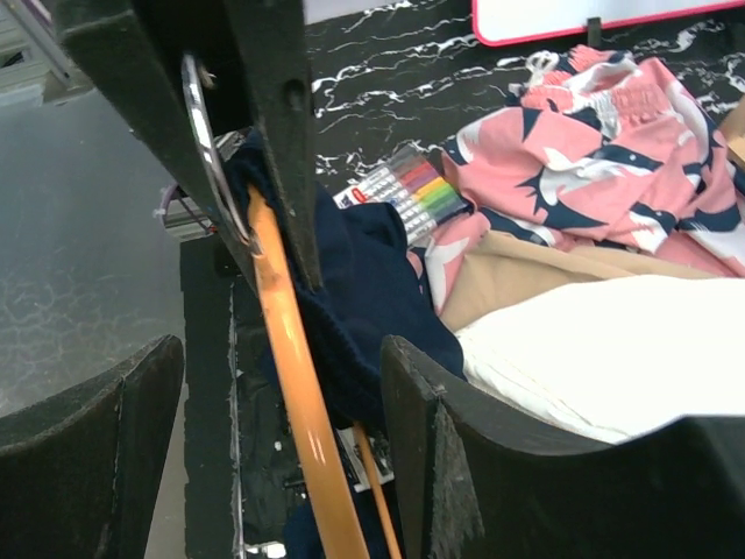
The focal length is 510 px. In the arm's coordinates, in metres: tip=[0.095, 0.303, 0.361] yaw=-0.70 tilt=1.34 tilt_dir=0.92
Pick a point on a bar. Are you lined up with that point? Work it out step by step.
Bar: at (295, 384)
Going straight down, the gripper lands at: (280, 346)
Error right in the picture ≈ 0.003 m
Error up in the picture ≈ -0.012 m
Picture right, in the arm's axes = (cos(yaw), sin(yaw)) = (cos(-0.70), sin(-0.70)) = (0.765, -0.644)
Picture up, in the arm's axes = (-sin(yaw), cos(yaw)) = (0.644, 0.765)
Move = error right × picture right + error up × picture up = 0.003 × (0.765, -0.644) + (-0.012) × (0.644, 0.765) = (-0.005, -0.011) m
New position = tip + move = (0.095, 0.303) + (-0.005, -0.011) = (0.090, 0.292) m
Length of the move = √((-0.005)² + (-0.011)²) = 0.012 m
Lined up (within 0.02 m)? 0.012 < 0.02, so yes
